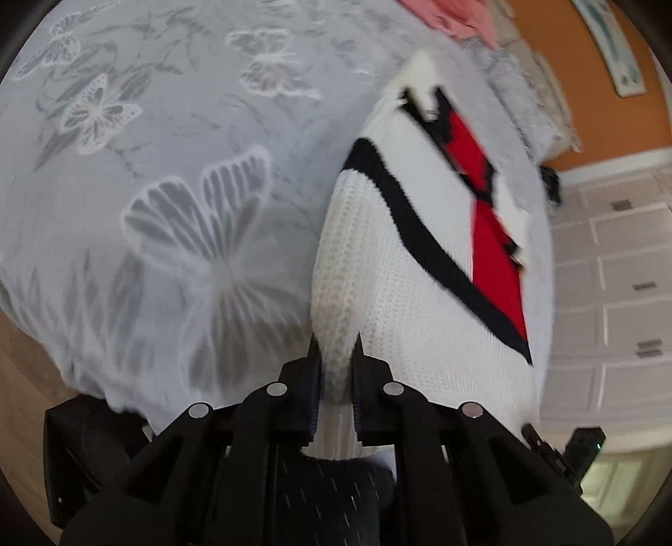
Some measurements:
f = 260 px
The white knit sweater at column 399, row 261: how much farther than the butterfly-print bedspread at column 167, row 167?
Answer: ~72mm
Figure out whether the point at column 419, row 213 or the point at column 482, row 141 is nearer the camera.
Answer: the point at column 419, row 213
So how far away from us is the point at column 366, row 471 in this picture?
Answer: ~170mm
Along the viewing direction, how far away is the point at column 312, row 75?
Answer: ~205mm
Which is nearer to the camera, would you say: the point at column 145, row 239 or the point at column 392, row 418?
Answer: the point at column 392, row 418
